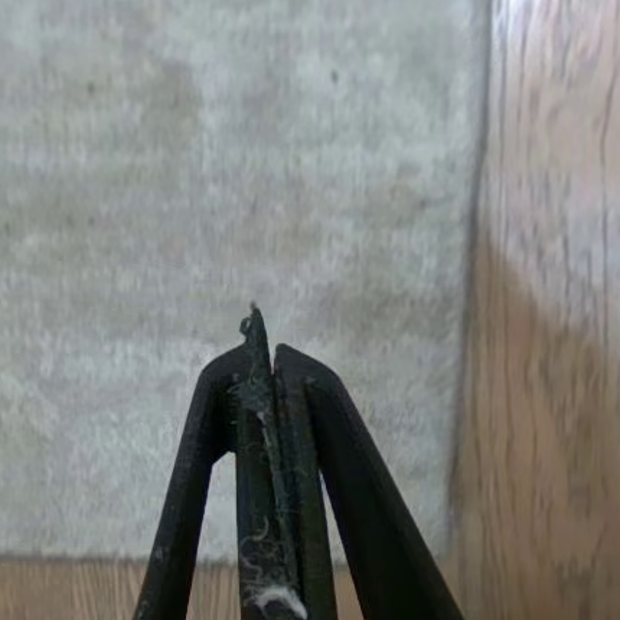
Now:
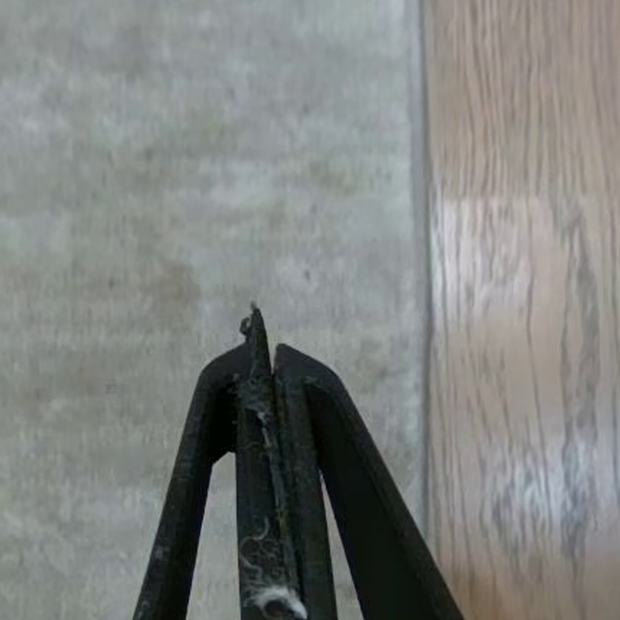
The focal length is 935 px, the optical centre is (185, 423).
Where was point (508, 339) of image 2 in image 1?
[576, 157]
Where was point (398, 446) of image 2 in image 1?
[436, 290]
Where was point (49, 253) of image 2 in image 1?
[13, 48]
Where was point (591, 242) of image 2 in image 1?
out of view
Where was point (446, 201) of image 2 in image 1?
out of view
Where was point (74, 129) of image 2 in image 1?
out of view
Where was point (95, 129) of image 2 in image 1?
out of view
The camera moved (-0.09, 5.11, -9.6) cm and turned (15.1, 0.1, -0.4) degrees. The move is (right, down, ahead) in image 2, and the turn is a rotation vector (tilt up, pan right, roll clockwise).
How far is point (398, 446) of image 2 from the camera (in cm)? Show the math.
Match in image 1: (436, 290)
Lens distortion: small
Corrected for the turn = (436, 290) rotated by (-15.1, -0.1, 0.4) degrees = (434, 540)
Shift in y = 540 - 446 = 94 px
Pixels from centre = 540 - 423 = 117 px
Depth = (focal length × move down - pixels from centre × move ahead) / shift = (935 × 5.11 - 117 × (-9.6)) / 94 = (4777.85 - (-1123.2)) / 94 = 5901.05 / 94 = 62.8 cm
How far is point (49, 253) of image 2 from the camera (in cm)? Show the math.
Match in image 1: (13, 48)
Lens distortion: small
Corrected for the turn = (13, 48) rotated by (-15.1, -0.1, 0.4) degrees = (24, 311)
Shift in y = 311 - 253 = 58 px
Pixels from centre = 311 - 423 = -112 px
Depth = (focal length × move down - pixels from centre × move ahead) / shift = (935 × 5.11 - (-112) × (-9.6)) / 58 = (4777.85 - 1075.2) / 58 = 3702.65 / 58 = 63.8 cm
